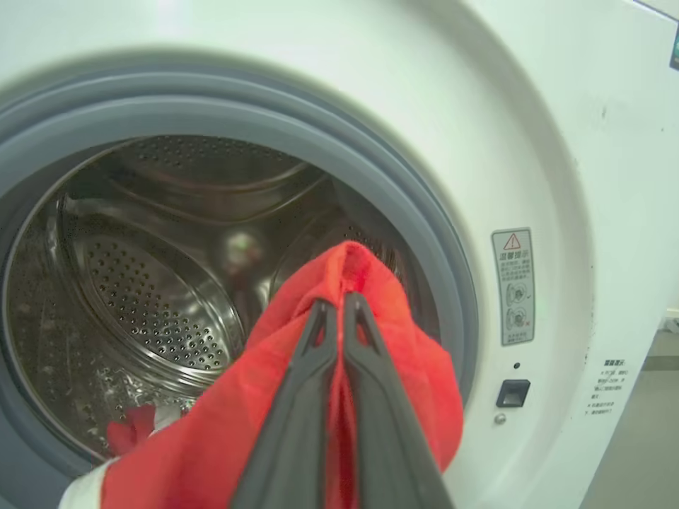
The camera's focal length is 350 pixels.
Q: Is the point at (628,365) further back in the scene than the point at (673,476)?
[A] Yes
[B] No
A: [B]
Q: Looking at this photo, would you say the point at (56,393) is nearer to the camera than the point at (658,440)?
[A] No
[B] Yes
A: [B]
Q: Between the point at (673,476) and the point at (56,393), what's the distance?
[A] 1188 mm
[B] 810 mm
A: [A]
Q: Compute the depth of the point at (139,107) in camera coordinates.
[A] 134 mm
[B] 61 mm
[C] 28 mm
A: [A]
